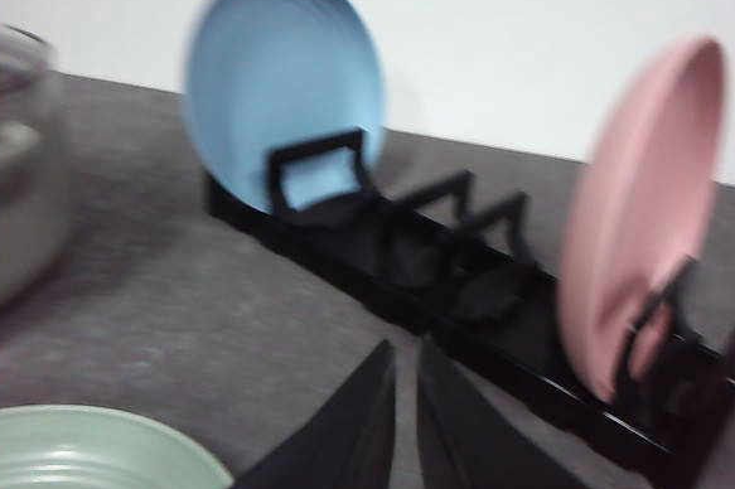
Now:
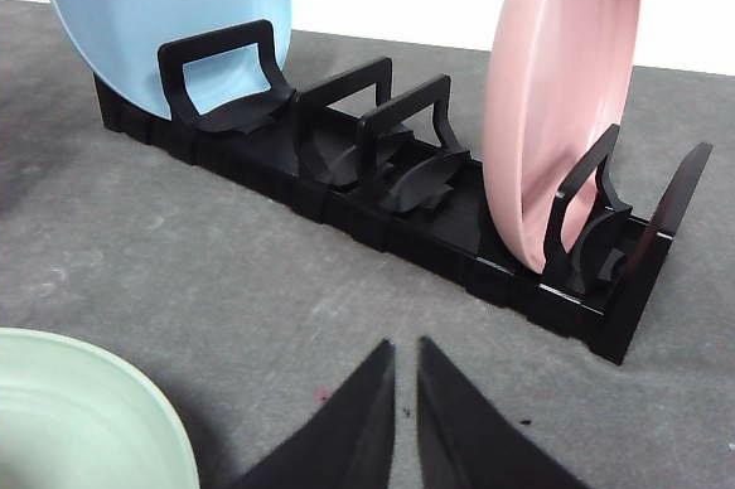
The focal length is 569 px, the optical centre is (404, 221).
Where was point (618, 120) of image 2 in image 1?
[691, 250]
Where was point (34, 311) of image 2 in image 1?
[130, 387]
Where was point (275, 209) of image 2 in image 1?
[350, 305]
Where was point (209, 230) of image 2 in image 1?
[289, 320]
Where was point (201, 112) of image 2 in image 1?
[293, 206]
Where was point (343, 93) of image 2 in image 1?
[425, 199]
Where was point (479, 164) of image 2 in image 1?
[551, 279]
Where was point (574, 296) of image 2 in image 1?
[638, 429]
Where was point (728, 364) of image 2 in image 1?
out of view
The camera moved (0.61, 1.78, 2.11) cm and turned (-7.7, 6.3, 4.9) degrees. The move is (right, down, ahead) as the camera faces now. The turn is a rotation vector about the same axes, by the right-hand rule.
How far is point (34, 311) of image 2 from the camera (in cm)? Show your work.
Match in image 1: (130, 387)
Lens distortion: small
Corrected for the turn = (130, 387) rotated by (7.7, -6.3, -4.9) degrees = (72, 340)
Disparity in x = 72 − 34 = 38 px
Pixels from centre = 72 − 404 = -332 px
Depth = (focal length × move right − pixels from centre × move ahead) / disparity = (569 × 0.61 − (-332) × 2.11) / 38 = (347.09 − (-700.52)) / 38 = 1047.61 / 38 = 27.6 cm
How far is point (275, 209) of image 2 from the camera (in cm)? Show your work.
Match in image 1: (350, 305)
Lens distortion: small
Corrected for the turn = (350, 305) rotated by (7.7, -6.3, -4.9) degrees = (291, 236)
Disparity in y = 236 − 209 = 27 px
Pixels from centre = 236 − 221 = 15 px
Depth = (focal length × move down − pixels from centre × move ahead) / disparity = (569 × 1.78 − 15 × 2.11) / 27 = (1012.82 − 31.65) / 27 = 981.17 / 27 = 36.3 cm
